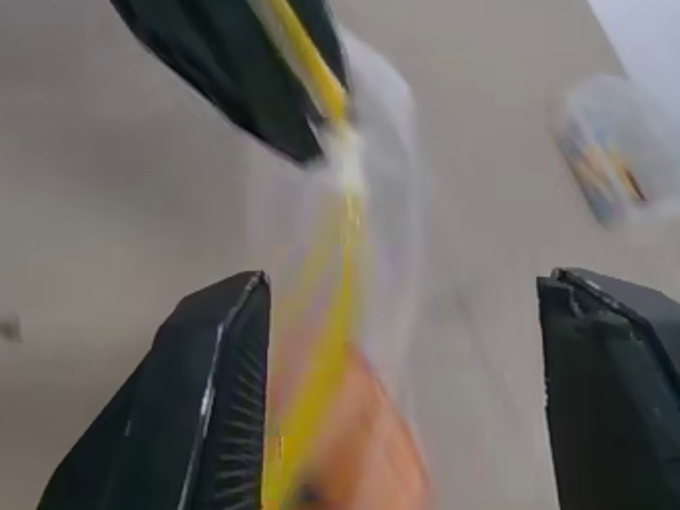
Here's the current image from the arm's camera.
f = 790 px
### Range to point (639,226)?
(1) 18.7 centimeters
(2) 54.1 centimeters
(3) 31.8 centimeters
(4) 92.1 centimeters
2

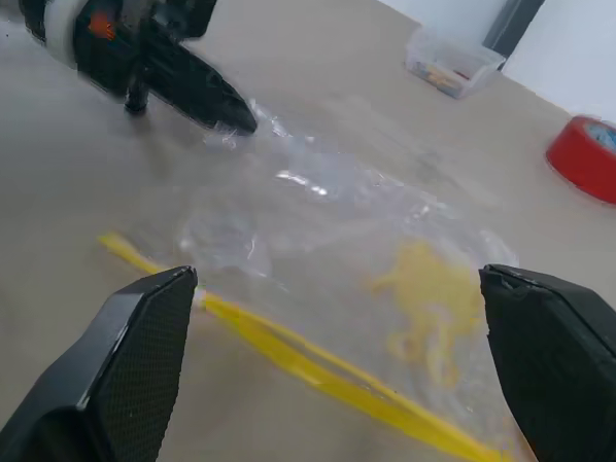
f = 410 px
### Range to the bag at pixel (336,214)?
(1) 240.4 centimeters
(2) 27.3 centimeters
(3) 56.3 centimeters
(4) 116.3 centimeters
2

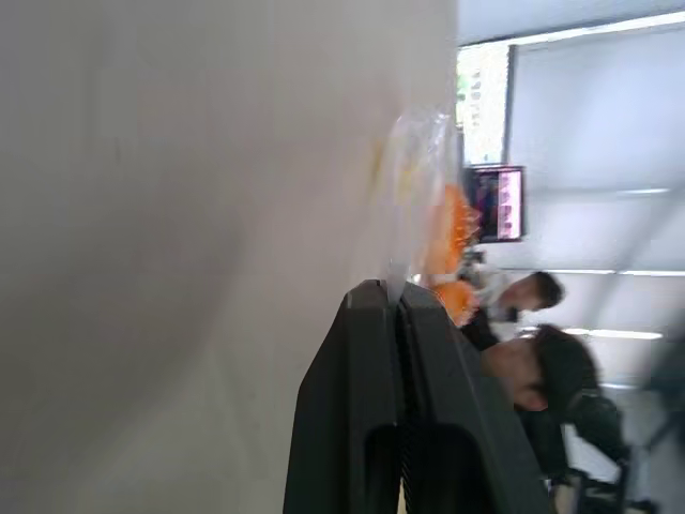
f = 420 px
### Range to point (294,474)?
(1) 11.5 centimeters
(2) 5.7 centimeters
2

